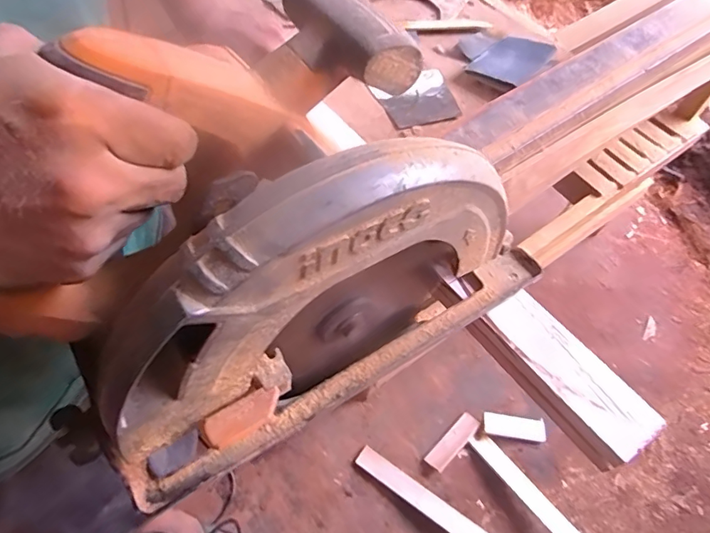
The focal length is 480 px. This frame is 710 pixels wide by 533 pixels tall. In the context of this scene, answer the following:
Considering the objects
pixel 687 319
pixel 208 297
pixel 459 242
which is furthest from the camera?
pixel 687 319

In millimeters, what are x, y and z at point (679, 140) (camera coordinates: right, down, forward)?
(736, -285, 1098)

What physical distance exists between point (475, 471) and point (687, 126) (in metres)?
0.933

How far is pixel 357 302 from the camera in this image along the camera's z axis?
0.910 feet

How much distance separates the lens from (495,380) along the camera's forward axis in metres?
1.204

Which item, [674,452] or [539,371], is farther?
[674,452]

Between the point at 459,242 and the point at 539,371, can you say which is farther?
the point at 539,371

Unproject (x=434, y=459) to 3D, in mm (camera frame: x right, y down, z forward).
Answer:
(183, 442, 1098)

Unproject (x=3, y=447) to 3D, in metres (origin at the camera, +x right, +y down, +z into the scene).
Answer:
(-0.275, 0.141, 0.371)

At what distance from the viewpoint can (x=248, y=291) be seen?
0.588 feet

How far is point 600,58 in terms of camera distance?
0.564 meters

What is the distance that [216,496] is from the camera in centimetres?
104.2

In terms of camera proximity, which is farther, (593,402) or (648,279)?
(648,279)

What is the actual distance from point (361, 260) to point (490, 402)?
106.5cm

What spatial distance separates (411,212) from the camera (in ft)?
0.691

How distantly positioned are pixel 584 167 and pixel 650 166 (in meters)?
0.151

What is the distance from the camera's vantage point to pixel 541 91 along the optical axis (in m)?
0.534

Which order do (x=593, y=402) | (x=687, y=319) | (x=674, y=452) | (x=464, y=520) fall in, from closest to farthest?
1. (x=593, y=402)
2. (x=464, y=520)
3. (x=674, y=452)
4. (x=687, y=319)

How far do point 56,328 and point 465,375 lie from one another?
3.547 ft

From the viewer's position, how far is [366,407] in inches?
45.55

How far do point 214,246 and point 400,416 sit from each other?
105.8 centimetres

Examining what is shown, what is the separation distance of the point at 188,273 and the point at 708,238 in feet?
5.670

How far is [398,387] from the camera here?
1.187 meters
